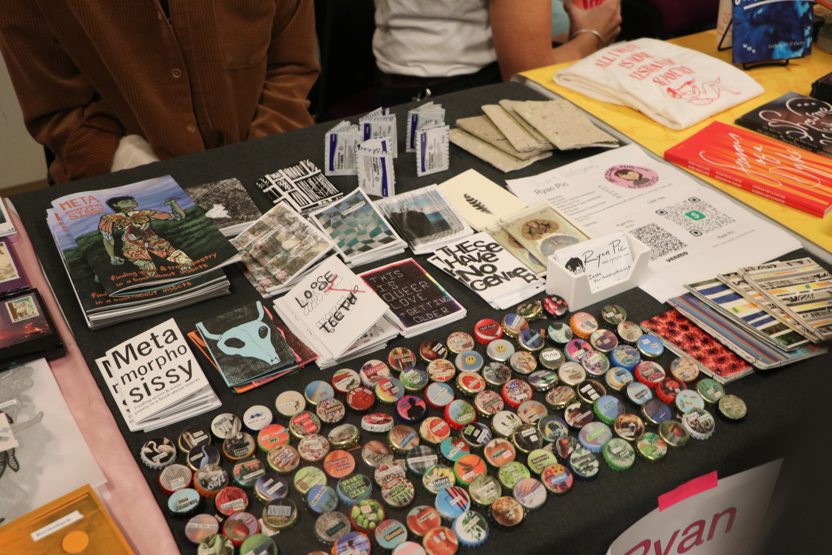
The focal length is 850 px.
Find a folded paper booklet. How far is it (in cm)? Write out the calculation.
Pixel: (143, 235)
Opposite edges: (55, 210), (238, 254)
Size in the image = sqrt((238 - 55)^2 + (254 - 210)^2) = 188 px
Real size: about 20.0 cm
Depth = focal length * real size / size in the image = 850 * 20.0 / 188 = 90.4 cm
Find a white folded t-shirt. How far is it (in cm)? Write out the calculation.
Pixel: (660, 81)
Opposite edges: (557, 71), (762, 91)
Size in the image = sqrt((762 - 557)^2 + (91 - 71)^2) = 206 px
Real size: about 28.6 cm
Depth = focal length * real size / size in the image = 850 * 28.6 / 206 = 118.0 cm
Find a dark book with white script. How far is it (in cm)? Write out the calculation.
Pixel: (411, 293)
Opposite edges: (364, 272), (452, 314)
Size in the image = sqrt((452 - 364)^2 + (314 - 272)^2) = 98 px
Real size: about 10.0 cm
Depth = focal length * real size / size in the image = 850 * 10.0 / 98 = 86.7 cm
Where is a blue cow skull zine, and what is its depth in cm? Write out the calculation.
Pixel: (245, 344)
Opposite edges: (196, 324), (294, 363)
Size in the image = sqrt((294 - 196)^2 + (363 - 324)^2) = 105 px
Real size: about 10.1 cm
Depth = focal length * real size / size in the image = 850 * 10.1 / 105 = 81.8 cm
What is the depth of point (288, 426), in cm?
75.5
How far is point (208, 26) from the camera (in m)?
1.135
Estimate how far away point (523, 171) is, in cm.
107.2
